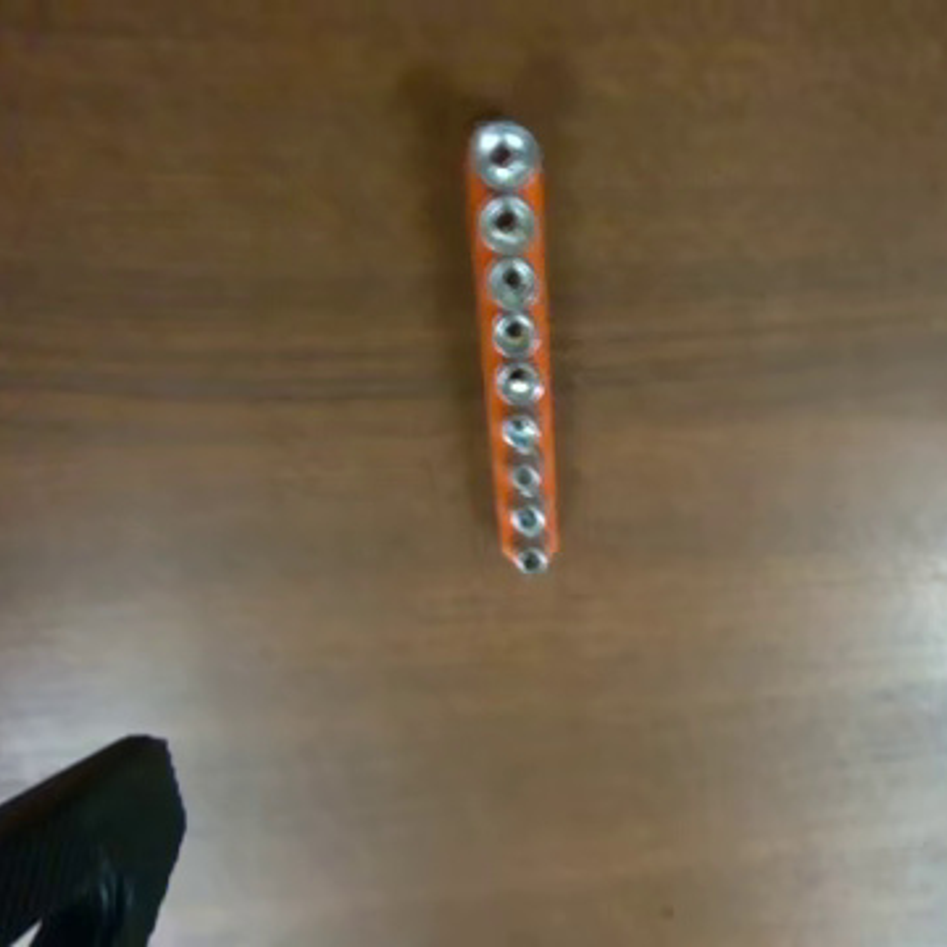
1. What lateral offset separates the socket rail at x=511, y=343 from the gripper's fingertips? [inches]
0.8 left
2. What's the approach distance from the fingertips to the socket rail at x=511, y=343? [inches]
5.7
